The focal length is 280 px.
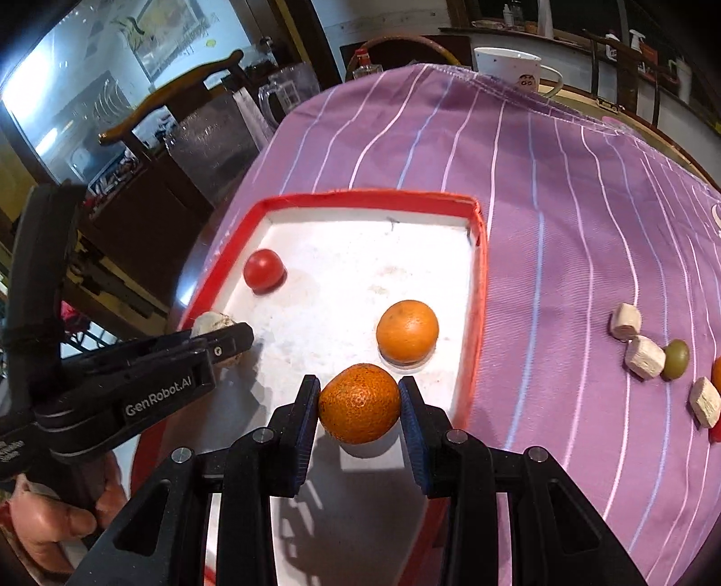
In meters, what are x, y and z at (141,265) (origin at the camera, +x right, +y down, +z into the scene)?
(-0.853, -0.179, 0.845)

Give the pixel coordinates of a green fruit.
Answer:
(676, 358)

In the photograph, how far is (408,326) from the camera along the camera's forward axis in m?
0.137

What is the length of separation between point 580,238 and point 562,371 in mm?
114

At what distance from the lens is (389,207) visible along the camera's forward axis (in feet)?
0.682

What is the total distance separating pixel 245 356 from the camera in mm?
191

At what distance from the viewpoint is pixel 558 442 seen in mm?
109

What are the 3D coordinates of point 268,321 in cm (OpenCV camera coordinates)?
(-6.6, 0.8, 20.1)

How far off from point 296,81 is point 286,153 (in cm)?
23.0

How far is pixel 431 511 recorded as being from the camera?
9.7 cm

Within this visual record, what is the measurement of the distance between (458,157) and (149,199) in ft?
3.369

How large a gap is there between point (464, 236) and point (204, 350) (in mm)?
183

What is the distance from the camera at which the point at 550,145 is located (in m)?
0.227

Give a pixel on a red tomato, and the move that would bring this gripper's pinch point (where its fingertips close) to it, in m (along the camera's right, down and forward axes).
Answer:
(264,269), offset (-0.070, -0.067, 0.069)

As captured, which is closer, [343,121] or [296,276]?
[296,276]

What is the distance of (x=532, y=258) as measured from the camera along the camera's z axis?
0.164 m

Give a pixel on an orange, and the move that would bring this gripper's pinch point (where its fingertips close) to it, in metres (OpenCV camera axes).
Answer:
(406,331), offset (0.024, -0.026, 0.007)

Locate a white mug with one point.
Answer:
[509, 67]

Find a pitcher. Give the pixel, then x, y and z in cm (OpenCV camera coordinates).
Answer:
(288,90), at (-12.1, -39.2, 36.9)

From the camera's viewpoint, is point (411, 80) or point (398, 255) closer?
point (398, 255)

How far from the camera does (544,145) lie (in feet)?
0.751

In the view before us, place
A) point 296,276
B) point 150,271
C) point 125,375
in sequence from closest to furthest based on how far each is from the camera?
point 125,375, point 296,276, point 150,271
